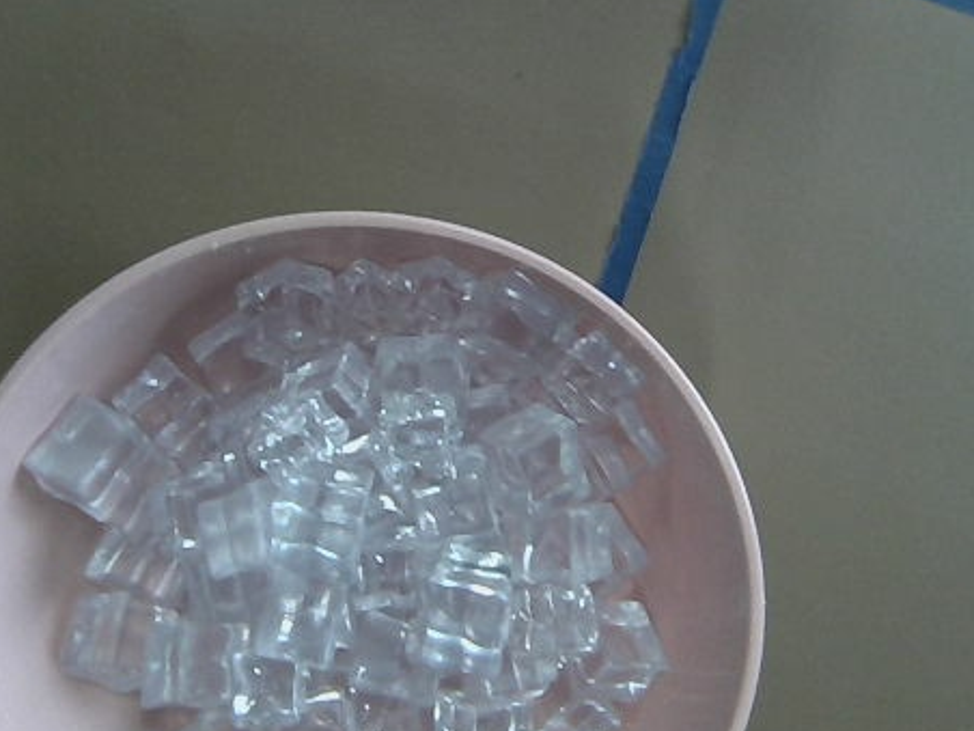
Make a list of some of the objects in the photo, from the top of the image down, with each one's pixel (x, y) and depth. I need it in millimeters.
1. clear plastic cube: [294, 305]; 285 mm
2. clear plastic cube: [233, 354]; 291 mm
3. clear plastic cube: [591, 378]; 268 mm
4. clear plastic cube: [173, 410]; 285 mm
5. clear plastic cube: [617, 447]; 278 mm
6. clear plastic cube: [535, 451]; 278 mm
7. clear plastic cube: [93, 458]; 268 mm
8. clear plastic cube: [317, 512]; 273 mm
9. clear plastic cube: [233, 527]; 276 mm
10. clear plastic cube: [147, 566]; 290 mm
11. clear plastic cube: [464, 615]; 282 mm
12. clear plastic cube: [298, 619]; 281 mm
13. clear plastic cube: [104, 641]; 283 mm
14. clear plastic cube: [630, 654]; 287 mm
15. clear plastic cube: [186, 660]; 283 mm

